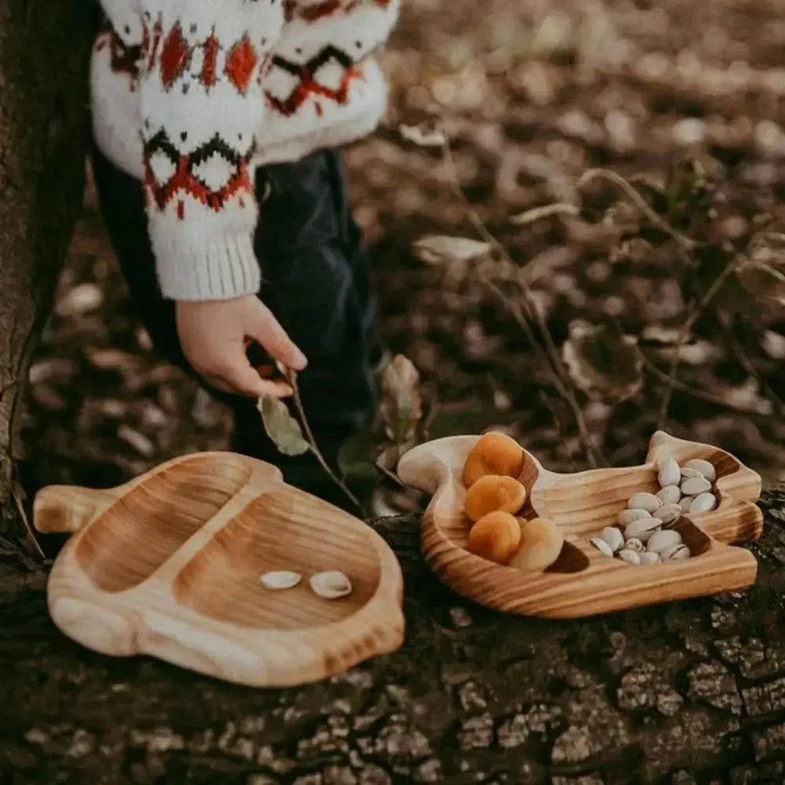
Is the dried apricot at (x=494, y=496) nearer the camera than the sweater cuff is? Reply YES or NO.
YES.
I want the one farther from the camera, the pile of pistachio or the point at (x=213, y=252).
The point at (x=213, y=252).
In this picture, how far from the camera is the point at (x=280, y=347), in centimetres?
110.0cm.
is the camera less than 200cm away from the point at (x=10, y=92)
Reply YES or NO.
YES.
